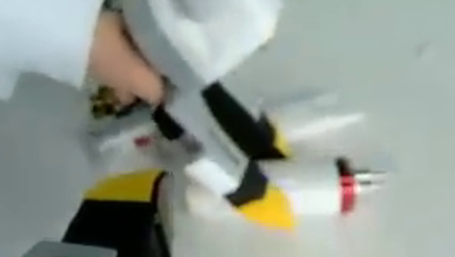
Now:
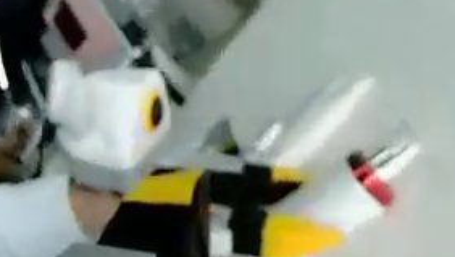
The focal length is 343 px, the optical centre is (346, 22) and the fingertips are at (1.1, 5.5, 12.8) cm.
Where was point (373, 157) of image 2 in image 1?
[357, 173]
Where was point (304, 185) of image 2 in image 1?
[287, 159]
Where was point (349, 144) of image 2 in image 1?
[335, 150]
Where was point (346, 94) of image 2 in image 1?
[335, 115]
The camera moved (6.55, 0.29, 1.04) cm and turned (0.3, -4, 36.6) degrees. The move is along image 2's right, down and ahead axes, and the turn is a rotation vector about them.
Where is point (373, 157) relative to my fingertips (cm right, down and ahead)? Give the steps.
Match in image 1: (357, 173)
Lens distortion: too large to triangulate
Depth ≈ 23.1 cm
Right of the camera ≈ 1.9 cm
Down from the camera ≈ 9.6 cm
Offset = (right, down, depth) - fingertips = (1.9, 9.6, 23.1) - (1.1, 5.5, 12.8) = (0.8, 4.1, 10.3) cm
Between the fingers? no
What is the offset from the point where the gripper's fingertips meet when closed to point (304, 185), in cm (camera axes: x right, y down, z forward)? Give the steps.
Match in image 1: (287, 159)
Lens distortion: too large to triangulate
Depth ≈ 22.3 cm
Right of the camera ≈ -3.0 cm
Down from the camera ≈ 11.5 cm
Offset = (right, down, depth) - fingertips = (-3.0, 11.5, 22.3) - (1.1, 5.5, 12.8) = (-4.1, 6.0, 9.5) cm
Between the fingers? no
